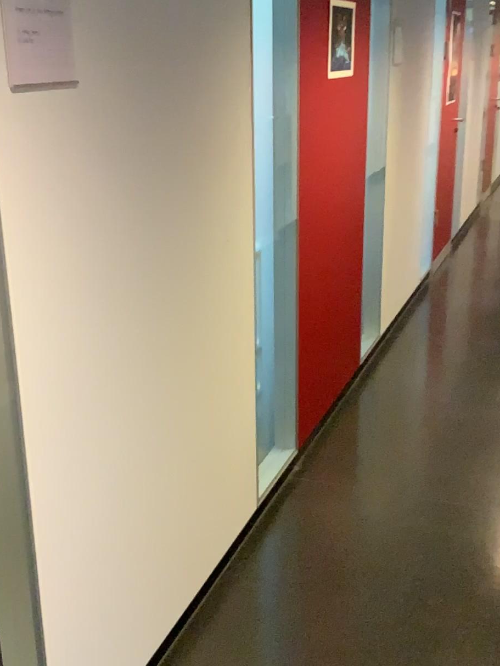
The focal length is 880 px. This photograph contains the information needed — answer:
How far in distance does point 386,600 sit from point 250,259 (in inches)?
46.0

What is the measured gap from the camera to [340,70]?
352 cm

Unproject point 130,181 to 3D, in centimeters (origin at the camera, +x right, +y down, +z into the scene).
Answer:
(-26, -33, 192)

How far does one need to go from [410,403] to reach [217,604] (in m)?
1.73

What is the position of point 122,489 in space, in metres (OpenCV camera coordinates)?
(-0.29, 0.36, 2.01)

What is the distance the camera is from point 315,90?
10.8 feet

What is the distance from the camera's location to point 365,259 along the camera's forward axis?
422 centimetres

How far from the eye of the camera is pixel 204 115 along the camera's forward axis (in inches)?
90.2

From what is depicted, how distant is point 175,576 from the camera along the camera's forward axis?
2.39m

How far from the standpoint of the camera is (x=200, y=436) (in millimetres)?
2473

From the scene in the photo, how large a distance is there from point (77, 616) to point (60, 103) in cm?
107

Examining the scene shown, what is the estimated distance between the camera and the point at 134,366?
2.02m

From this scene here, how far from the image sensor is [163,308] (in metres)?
2.14

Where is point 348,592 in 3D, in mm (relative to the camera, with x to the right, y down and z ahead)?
(296, 780, 2625)

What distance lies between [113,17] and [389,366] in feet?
9.87

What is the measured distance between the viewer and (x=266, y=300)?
3103mm

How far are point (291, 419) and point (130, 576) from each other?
1.41 metres
